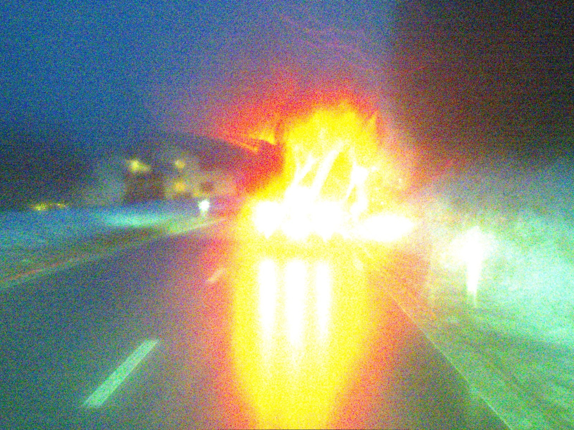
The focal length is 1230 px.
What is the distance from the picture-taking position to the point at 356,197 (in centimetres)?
6488

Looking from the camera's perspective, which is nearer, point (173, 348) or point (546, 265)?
point (173, 348)

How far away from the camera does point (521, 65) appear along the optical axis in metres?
33.8

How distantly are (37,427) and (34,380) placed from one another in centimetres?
191

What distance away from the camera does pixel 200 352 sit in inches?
462

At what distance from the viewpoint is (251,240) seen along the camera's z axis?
29.5 metres

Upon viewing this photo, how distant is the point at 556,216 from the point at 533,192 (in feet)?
13.0

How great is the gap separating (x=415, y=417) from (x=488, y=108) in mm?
34318

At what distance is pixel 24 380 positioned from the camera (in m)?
9.82

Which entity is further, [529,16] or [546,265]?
[529,16]

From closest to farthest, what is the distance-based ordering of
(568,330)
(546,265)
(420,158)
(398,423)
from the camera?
(398,423), (568,330), (546,265), (420,158)

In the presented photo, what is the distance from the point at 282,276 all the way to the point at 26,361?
61.4 feet

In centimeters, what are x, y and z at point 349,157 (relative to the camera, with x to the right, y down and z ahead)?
(333, -301, 6495)

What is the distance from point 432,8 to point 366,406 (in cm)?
3229

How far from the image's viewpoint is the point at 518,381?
9425 millimetres

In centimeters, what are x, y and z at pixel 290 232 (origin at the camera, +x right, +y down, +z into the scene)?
(9, 42, 2949)

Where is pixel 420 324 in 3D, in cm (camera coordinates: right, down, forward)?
(158, 128, 1455)

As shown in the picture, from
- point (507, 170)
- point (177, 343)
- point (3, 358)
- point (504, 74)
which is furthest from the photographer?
point (504, 74)

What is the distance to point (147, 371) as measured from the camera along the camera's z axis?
10321mm

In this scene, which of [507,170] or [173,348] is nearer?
[173,348]

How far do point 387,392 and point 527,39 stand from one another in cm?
2295

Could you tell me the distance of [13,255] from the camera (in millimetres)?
24112

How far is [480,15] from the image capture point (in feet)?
122
